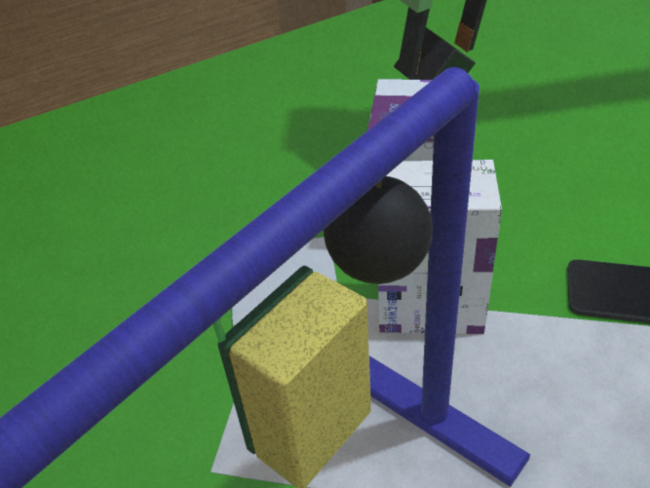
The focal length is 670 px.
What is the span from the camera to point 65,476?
1.849ft

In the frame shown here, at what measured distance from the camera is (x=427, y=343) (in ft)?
1.629

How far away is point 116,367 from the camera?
227 millimetres

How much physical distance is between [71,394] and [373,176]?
0.156m

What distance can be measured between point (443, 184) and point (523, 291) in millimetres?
326

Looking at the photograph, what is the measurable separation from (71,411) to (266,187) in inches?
24.53

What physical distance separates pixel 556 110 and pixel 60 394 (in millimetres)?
821

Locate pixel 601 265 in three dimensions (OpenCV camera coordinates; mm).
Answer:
(278, 22, 683)

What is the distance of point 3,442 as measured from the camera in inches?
8.13

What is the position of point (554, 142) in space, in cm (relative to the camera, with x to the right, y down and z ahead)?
(28.8, -12.7, 85.1)

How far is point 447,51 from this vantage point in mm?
714

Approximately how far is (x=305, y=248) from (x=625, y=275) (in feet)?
1.069

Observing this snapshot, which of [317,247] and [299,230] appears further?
[317,247]

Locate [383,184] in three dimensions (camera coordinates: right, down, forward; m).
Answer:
(0.029, -0.030, 0.334)

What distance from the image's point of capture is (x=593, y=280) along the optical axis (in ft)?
2.198

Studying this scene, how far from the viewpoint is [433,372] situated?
51.4cm

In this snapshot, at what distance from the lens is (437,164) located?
1.257 feet

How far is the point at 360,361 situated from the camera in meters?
0.313

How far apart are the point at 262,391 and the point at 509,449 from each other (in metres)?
0.330
